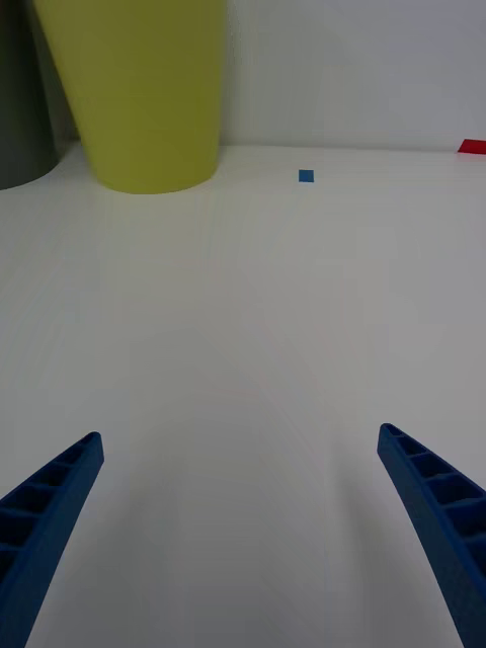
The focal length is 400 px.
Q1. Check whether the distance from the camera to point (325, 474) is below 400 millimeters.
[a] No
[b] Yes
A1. [b] Yes

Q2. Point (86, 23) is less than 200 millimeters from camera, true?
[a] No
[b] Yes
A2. [a] No

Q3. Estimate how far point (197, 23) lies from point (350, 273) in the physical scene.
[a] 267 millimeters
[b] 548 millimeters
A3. [a] 267 millimeters

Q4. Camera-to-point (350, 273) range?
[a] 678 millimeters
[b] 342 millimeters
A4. [b] 342 millimeters

